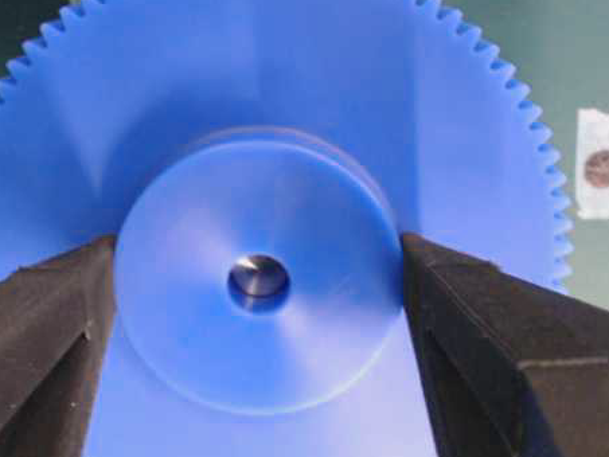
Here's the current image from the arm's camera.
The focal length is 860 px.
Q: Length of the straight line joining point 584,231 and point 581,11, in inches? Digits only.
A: 2.5
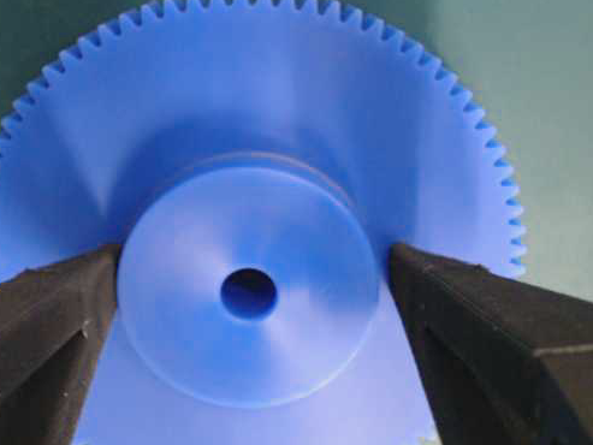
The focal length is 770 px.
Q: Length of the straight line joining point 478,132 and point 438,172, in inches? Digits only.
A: 0.5
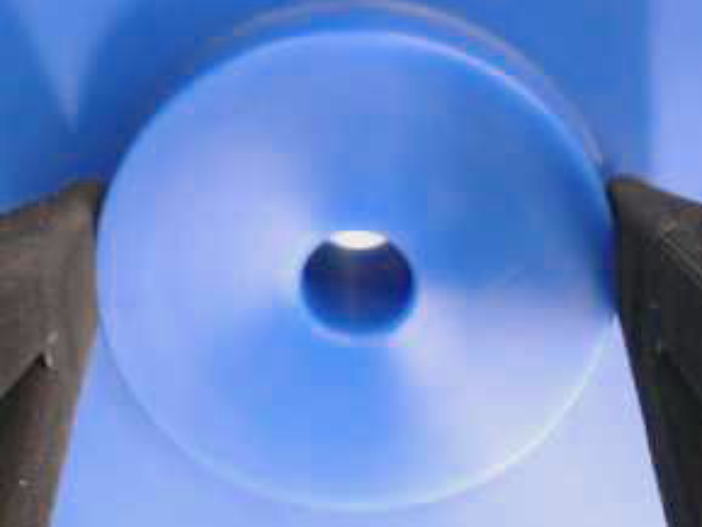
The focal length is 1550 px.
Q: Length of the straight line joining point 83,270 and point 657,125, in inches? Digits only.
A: 2.5
